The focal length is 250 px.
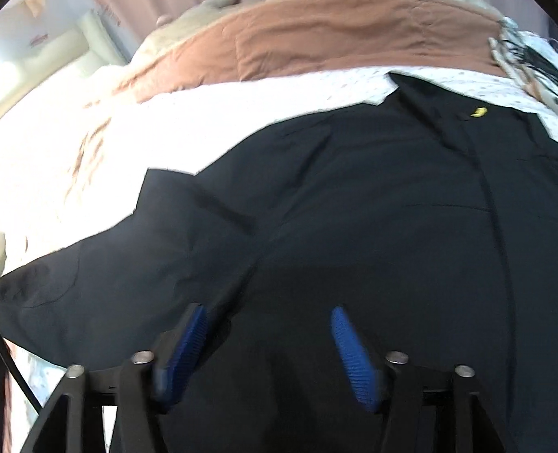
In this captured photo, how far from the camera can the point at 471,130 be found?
0.21 m

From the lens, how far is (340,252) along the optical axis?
0.608 feet

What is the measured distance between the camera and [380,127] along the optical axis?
0.24 m

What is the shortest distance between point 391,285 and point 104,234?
0.29m

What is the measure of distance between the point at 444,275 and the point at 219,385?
0.18m

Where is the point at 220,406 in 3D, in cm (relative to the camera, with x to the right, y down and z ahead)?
(-3.8, 11.9, 13.3)

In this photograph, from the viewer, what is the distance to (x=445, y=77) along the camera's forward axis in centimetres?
32.1

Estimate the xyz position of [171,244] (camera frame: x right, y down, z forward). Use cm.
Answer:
(-10.0, 1.6, 21.9)

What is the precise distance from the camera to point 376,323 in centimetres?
14.8

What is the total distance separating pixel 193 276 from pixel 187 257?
0.80 inches

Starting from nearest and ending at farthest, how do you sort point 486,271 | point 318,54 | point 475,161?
1. point 486,271
2. point 475,161
3. point 318,54

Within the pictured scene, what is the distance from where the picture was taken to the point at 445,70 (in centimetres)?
33.0

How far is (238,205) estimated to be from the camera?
0.22 m

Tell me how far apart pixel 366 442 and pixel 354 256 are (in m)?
0.13

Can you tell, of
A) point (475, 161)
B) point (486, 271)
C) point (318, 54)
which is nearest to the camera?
point (486, 271)

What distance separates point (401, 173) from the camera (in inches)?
8.36

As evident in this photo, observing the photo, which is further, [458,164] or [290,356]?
[458,164]

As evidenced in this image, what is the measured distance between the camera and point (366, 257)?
0.18 m

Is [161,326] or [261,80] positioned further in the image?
[261,80]

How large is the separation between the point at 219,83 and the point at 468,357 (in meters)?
0.53

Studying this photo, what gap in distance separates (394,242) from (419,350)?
3.23 inches

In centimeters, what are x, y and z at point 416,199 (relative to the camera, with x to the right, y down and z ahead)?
(11.8, -2.5, 19.4)

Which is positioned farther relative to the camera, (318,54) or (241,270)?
(318,54)
